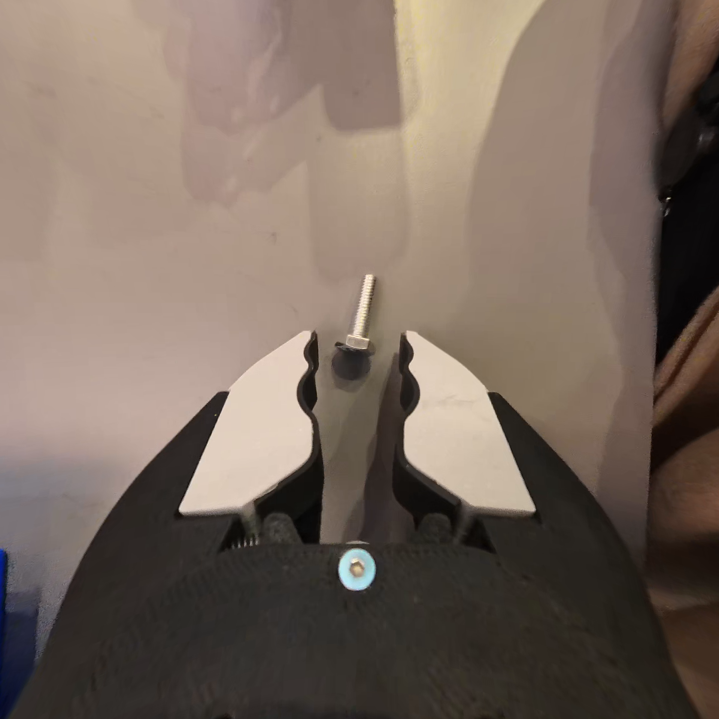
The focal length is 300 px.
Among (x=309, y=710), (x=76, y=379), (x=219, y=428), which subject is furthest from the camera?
(x=76, y=379)

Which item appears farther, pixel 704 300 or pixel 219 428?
pixel 704 300

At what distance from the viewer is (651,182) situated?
0.16m

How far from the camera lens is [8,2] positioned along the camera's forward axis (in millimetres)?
138

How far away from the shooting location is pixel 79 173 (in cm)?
13.9

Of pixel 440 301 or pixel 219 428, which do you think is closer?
pixel 219 428

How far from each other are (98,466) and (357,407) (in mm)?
121

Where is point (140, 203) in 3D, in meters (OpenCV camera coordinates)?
(-0.102, -0.073, 0.141)

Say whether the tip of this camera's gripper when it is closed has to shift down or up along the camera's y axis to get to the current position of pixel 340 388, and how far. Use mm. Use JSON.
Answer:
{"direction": "down", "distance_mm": 25}

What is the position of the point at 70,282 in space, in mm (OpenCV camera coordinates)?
(-132, -35, 138)

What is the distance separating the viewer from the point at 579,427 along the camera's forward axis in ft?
0.52

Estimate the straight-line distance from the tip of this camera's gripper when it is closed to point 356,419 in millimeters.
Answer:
40

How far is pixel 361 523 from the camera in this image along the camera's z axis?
14.7 cm

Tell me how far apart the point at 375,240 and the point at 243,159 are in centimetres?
7.5

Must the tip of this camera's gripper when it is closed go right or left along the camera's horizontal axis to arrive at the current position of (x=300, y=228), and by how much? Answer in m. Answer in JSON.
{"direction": "left", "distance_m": 0.029}

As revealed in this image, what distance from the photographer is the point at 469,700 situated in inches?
1.46

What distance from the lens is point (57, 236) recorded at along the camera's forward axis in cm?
13.8

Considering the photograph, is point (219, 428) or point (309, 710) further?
point (219, 428)

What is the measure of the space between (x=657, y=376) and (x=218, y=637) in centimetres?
21.4

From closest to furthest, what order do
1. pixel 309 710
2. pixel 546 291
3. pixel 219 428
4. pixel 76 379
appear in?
pixel 309 710 → pixel 219 428 → pixel 76 379 → pixel 546 291

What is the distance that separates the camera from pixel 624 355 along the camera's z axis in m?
0.16

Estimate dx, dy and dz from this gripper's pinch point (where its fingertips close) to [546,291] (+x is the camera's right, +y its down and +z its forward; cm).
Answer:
(9.8, -2.5, 1.5)

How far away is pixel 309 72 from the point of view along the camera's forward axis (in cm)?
15.0

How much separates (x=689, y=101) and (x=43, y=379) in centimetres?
33.0

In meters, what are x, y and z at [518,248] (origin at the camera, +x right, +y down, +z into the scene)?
(0.083, -0.058, 0.157)

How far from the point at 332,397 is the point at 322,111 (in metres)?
0.14

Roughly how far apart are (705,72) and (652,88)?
37mm
